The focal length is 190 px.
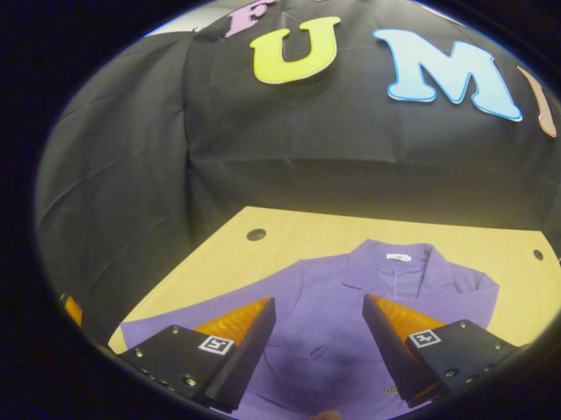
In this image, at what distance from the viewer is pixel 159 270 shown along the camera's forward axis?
2.662 feet

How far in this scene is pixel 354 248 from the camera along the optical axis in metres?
0.383

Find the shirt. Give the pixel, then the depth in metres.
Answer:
[348, 291], 0.275 metres

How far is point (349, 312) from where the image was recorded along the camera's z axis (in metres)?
0.235

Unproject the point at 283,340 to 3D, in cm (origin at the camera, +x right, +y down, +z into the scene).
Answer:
(-0.6, 21.6, 21.2)

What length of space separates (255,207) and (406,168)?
0.498 metres

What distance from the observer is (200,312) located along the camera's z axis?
0.273 metres

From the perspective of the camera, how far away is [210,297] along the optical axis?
0.322 metres

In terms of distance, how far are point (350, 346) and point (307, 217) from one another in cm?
40.7

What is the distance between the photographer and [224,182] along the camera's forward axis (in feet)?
2.347

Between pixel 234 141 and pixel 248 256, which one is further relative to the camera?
pixel 234 141

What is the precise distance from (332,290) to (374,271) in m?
0.092

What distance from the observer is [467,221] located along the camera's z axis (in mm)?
318

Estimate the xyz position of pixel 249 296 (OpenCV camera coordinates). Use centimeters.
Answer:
(-6.3, 17.6, 30.4)

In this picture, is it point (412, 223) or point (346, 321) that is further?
point (412, 223)

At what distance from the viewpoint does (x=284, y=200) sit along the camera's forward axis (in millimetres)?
603

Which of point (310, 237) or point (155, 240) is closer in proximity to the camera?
point (310, 237)

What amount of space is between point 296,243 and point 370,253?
17.6cm
